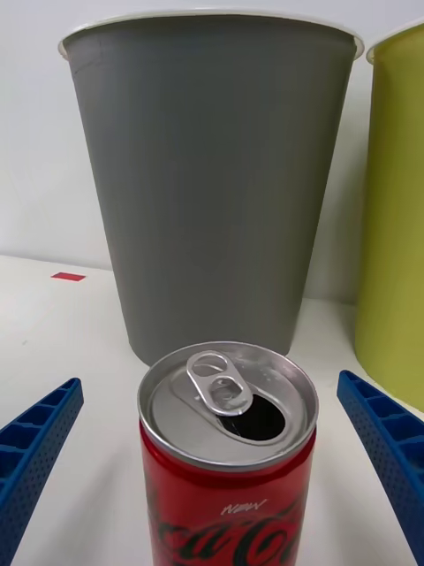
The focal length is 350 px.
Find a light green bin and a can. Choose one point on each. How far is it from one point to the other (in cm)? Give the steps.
Light green bin: pixel (390, 309), depth ≈ 24.0 cm
Can: pixel (227, 453), depth ≈ 8.2 cm
Difference across the image ≈ 12.4 cm
Depth difference = 24.0 - 8.2 = 15.8 cm
Distance = √(difference across the image² + depth difference²) = √(12.4² + 15.8²) = 20.1 cm
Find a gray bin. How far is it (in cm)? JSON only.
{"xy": [211, 170], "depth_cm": 19.3}
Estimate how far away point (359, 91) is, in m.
0.319
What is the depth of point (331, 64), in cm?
18.8
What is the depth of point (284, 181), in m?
0.208
